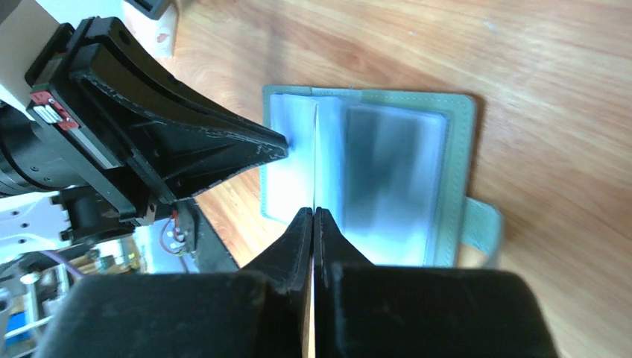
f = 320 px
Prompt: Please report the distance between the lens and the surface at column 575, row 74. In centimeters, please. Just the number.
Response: 9.9

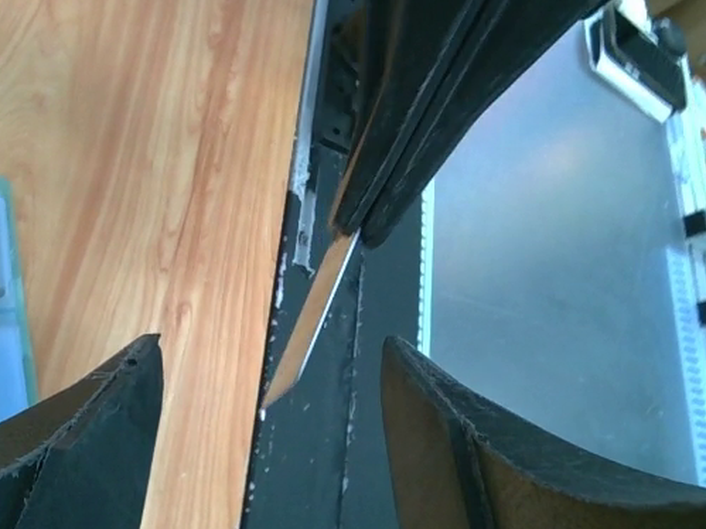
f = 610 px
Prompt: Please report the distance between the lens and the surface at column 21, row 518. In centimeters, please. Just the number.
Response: 6.1

